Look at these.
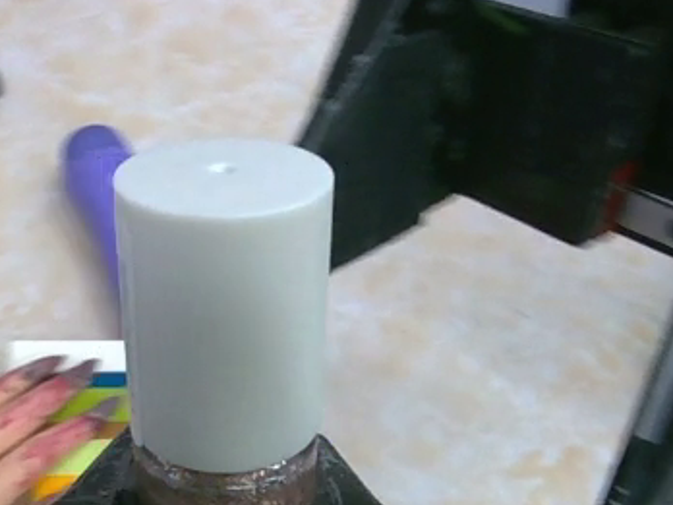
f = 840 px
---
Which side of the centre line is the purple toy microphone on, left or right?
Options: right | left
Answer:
left
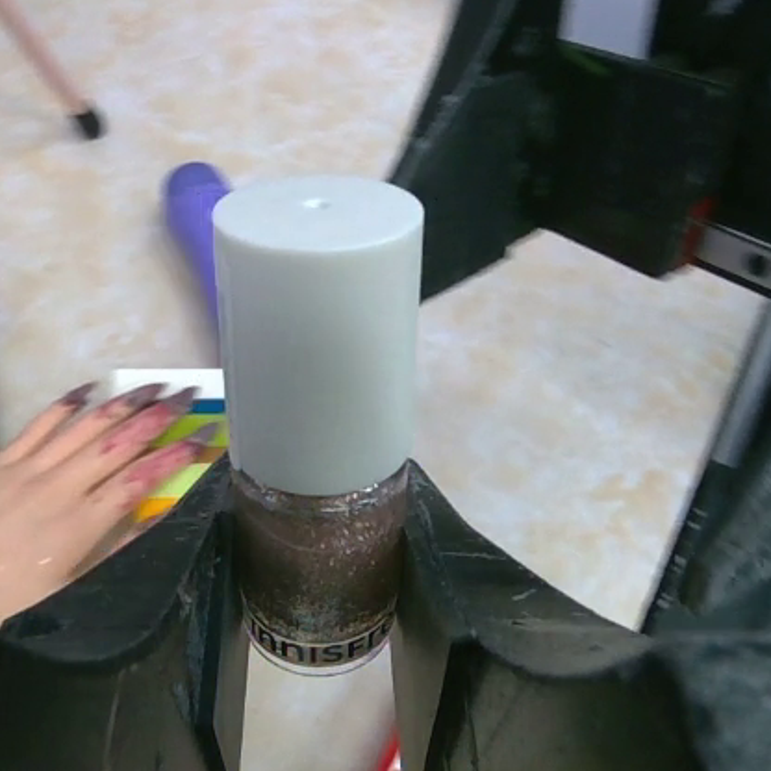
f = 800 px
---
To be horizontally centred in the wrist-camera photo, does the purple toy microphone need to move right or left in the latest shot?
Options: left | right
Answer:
right
